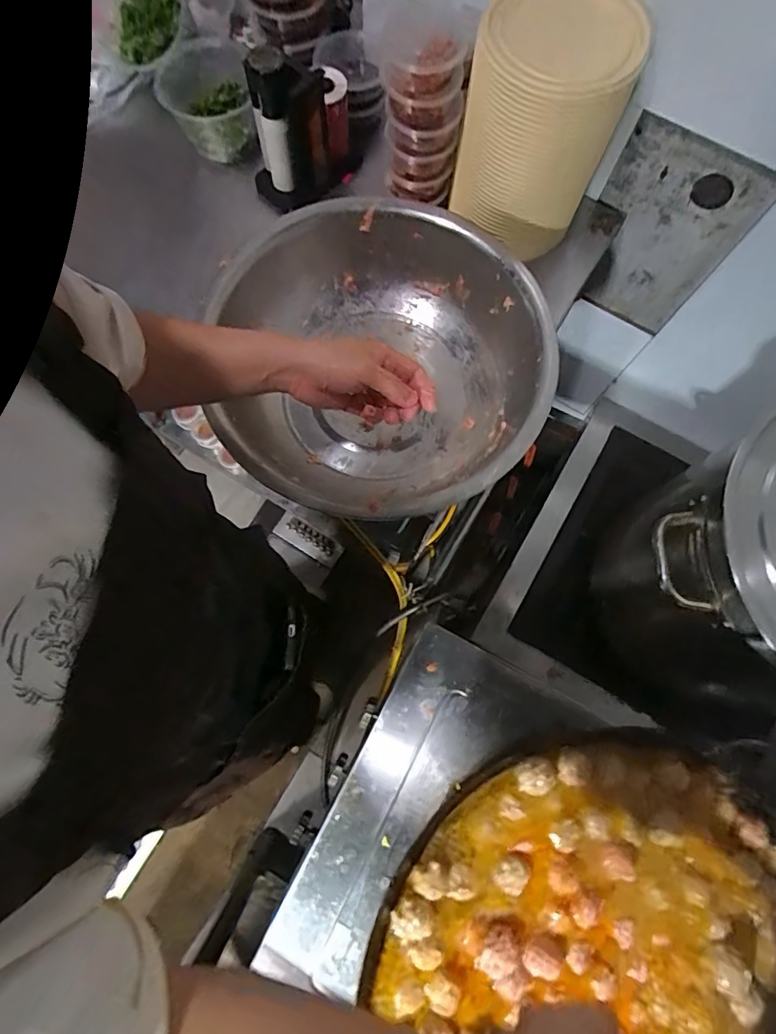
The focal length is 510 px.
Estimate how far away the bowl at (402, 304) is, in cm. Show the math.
Opposite edges: (206, 320), (552, 320)
Actual size ≈ 40.5 cm
Size in pixels = 552 - 206 = 346 px
Distance = focal length · actual size / size in pixels = 510 · 40.5 / 346 = 59.7 cm
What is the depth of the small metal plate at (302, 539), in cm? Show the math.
Opposite edges: (281, 517), (341, 554)
Actual size ≈ 18.4 cm
Size in pixels = √((341 - 281)² + (554 - 517)²) = 70 px
Distance = focal length · actual size / size in pixels = 510 · 18.4 / 70 = 134.1 cm
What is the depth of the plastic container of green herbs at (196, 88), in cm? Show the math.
Opposite edges: (212, 37), (212, 162)
Actual size ≈ 17.5 cm
Size in pixels = 162 - 37 = 125 px
Distance = focal length · actual size / size in pixels = 510 · 17.5 / 125 = 71.4 cm
